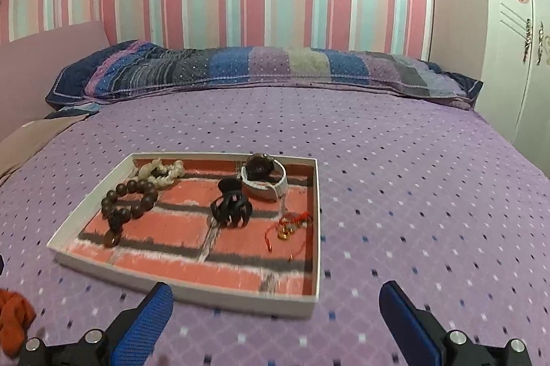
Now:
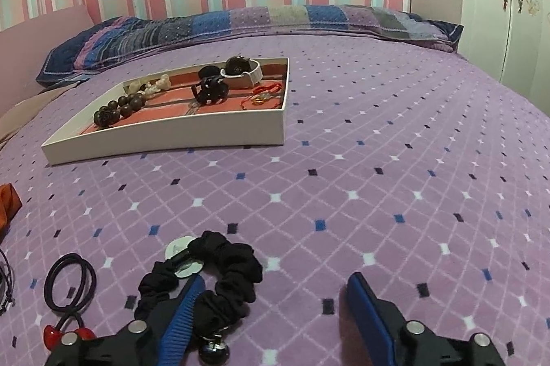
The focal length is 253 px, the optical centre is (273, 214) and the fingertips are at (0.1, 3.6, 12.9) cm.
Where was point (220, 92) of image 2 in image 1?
[242, 214]
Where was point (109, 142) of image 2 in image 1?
[125, 278]
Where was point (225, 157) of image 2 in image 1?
[254, 330]
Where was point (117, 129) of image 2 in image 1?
[135, 275]
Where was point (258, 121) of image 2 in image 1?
[289, 301]
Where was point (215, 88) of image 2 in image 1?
[237, 213]
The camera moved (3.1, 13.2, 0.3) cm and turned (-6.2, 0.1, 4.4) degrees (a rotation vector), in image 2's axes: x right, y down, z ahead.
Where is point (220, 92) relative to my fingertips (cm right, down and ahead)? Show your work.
Match in image 1: (242, 214)
Lens distortion: too large to triangulate
Depth: about 29.8 cm
Right of the camera: about -6.9 cm
Down from the camera: about -15.9 cm
From the fingertips = (right, down, depth) - fingertips = (-6.9, -15.9, 29.8) - (0.1, 3.6, 12.9) = (-7.0, -19.5, 16.9) cm
Between the fingers? no
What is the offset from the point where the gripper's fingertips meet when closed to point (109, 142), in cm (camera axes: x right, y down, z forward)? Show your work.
Match in image 1: (125, 278)
Lens distortion: too large to triangulate
Depth: about 22.2 cm
Right of the camera: about -17.6 cm
Down from the camera: about -7.8 cm
From the fingertips = (right, down, depth) - fingertips = (-17.6, -7.8, 22.2) - (0.1, 3.6, 12.9) = (-17.7, -11.4, 9.3) cm
Between the fingers? no
